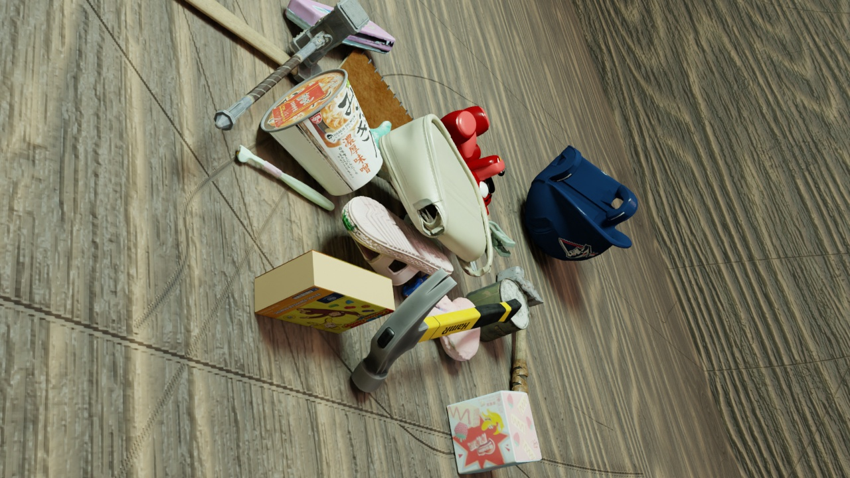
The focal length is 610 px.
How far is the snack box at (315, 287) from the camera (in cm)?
66.9
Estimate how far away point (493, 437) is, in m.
0.806
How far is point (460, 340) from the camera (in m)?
0.884
